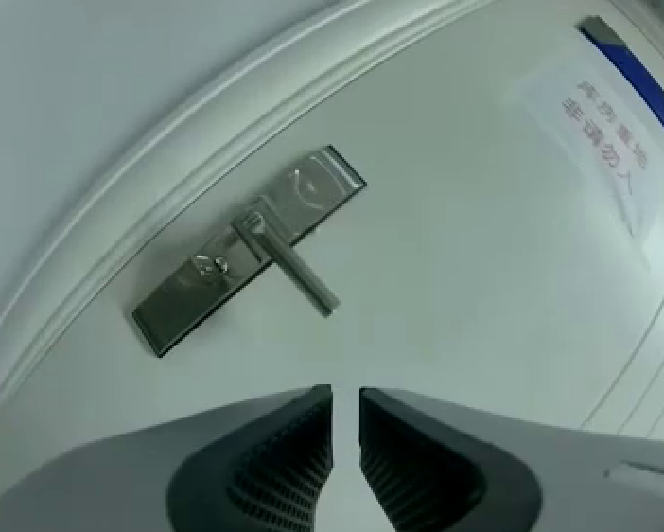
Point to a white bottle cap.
No white bottle cap in view, so I can't say.
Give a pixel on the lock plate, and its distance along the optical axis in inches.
(246, 248), 13 inches
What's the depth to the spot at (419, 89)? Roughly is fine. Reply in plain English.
Around 14 inches.
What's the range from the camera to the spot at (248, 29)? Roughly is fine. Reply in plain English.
Roughly 14 inches from the viewpoint.
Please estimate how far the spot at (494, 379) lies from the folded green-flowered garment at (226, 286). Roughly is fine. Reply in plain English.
I can't tell, because I don't see any folded green-flowered garment.
